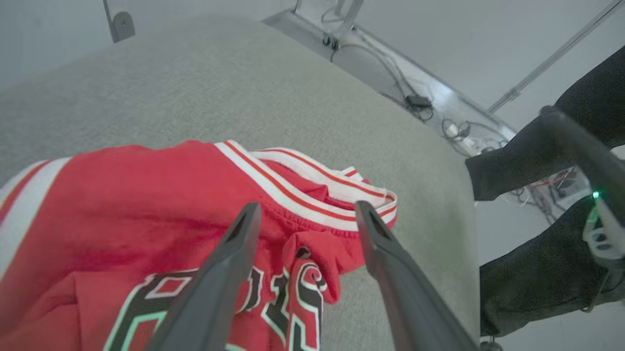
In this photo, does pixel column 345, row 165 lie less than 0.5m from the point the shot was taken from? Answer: Yep.
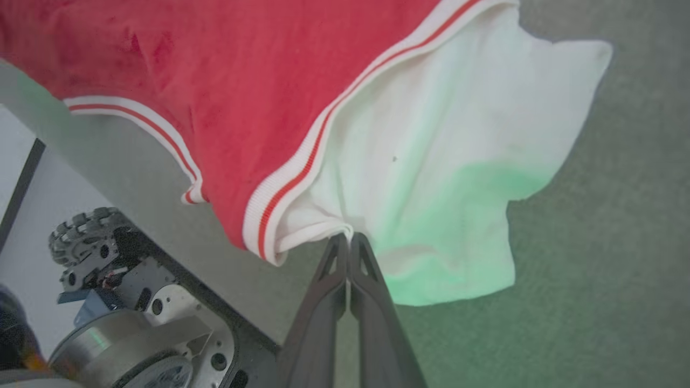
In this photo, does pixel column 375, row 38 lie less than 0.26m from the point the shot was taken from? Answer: Yep.
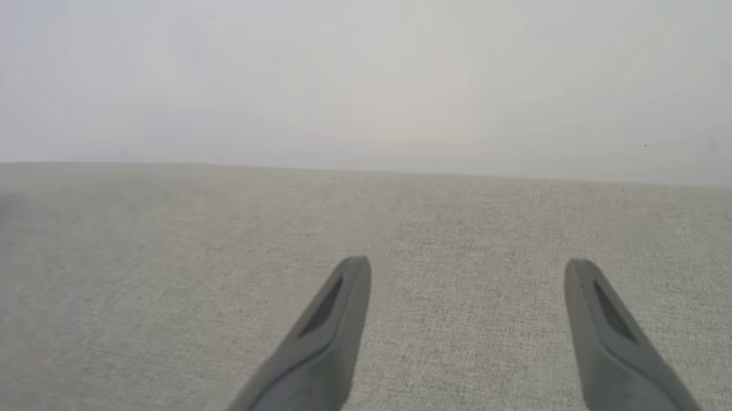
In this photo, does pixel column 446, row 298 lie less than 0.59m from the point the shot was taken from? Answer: Yep.
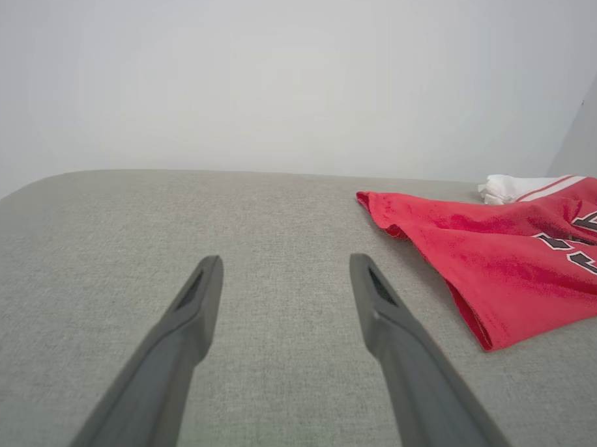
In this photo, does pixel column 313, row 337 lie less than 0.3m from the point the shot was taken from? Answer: Yep.
